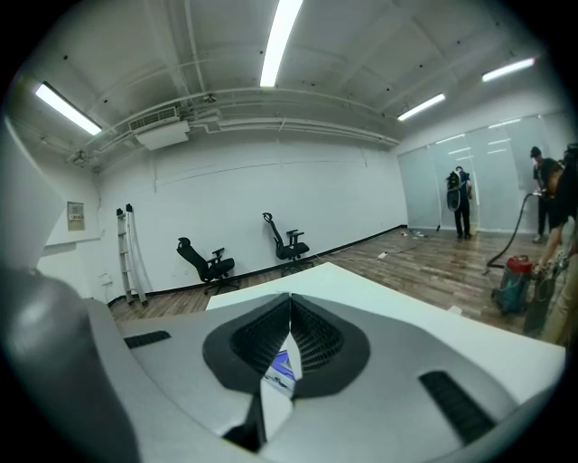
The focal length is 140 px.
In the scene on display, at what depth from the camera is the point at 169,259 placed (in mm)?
2054

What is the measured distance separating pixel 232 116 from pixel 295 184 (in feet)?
6.040

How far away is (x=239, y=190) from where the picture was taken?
2418mm

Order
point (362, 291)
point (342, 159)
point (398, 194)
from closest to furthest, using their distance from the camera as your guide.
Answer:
point (362, 291)
point (342, 159)
point (398, 194)

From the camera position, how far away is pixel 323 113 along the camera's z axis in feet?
8.734

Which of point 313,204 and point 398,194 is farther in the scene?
point 398,194

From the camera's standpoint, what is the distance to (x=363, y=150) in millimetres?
3269

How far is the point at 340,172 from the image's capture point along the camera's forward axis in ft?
9.932

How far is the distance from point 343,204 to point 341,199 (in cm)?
13.4

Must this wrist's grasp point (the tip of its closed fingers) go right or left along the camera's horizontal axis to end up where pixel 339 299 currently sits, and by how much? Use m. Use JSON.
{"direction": "right", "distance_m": 0.157}

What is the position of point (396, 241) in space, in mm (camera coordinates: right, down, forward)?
(2442, 319, 2686)

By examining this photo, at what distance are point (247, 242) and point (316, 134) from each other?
115.35 inches

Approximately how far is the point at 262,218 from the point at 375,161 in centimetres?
359.0

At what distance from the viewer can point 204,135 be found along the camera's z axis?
7.129 feet

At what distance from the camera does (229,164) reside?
235.0cm

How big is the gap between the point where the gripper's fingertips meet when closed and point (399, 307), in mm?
368

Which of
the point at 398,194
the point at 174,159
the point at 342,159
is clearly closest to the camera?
the point at 174,159

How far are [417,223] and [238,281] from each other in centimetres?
491.7

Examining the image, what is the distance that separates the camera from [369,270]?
1.847 m

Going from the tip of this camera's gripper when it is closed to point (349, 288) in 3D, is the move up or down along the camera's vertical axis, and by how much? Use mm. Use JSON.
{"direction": "down", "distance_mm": 152}

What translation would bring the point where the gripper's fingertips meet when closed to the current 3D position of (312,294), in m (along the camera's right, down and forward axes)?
(0.082, 0.175, 0.333)

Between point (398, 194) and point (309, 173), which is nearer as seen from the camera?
point (309, 173)

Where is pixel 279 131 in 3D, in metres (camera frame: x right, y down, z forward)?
(-0.234, -2.109, 2.617)

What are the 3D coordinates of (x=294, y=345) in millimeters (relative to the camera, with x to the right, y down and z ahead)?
(9, 227, 216)

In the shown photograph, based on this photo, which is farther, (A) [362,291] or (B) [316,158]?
(B) [316,158]

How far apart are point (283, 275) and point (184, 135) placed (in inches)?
120.06

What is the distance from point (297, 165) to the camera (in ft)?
8.942
